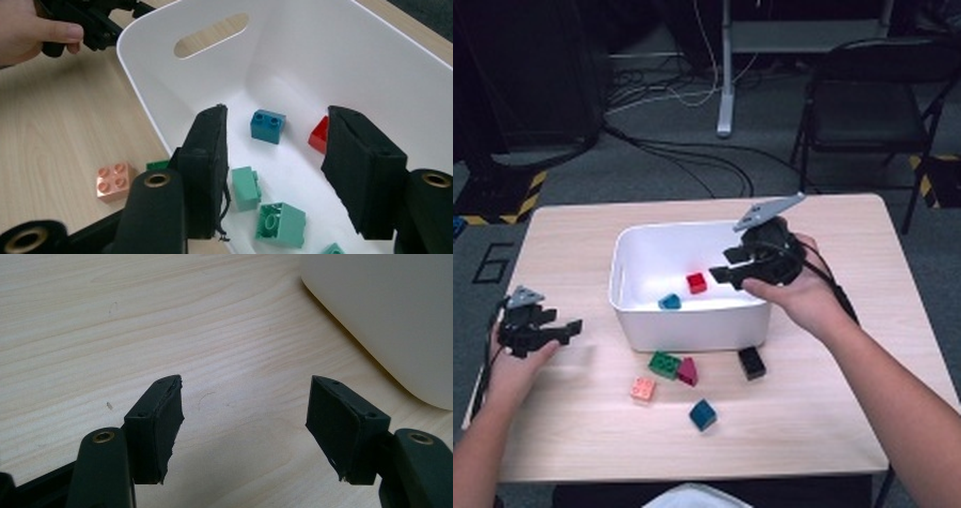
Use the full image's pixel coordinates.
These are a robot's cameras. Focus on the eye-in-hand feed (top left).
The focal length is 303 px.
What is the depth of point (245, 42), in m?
0.328
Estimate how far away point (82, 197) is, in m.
0.309
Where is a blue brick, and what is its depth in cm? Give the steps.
Location: (269, 125)
Endpoints: (250, 121), (281, 130)
Size in pixels = sqrt((281 - 250)^2 + (130 - 121)^2) = 32 px
Physical size: about 3.3 cm
Distance from the camera = focal length * physical size / size in pixels = 303 * 3.3 / 32 = 31.2 cm
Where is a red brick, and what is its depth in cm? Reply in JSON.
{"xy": [318, 134], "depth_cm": 31.5}
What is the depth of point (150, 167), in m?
0.303
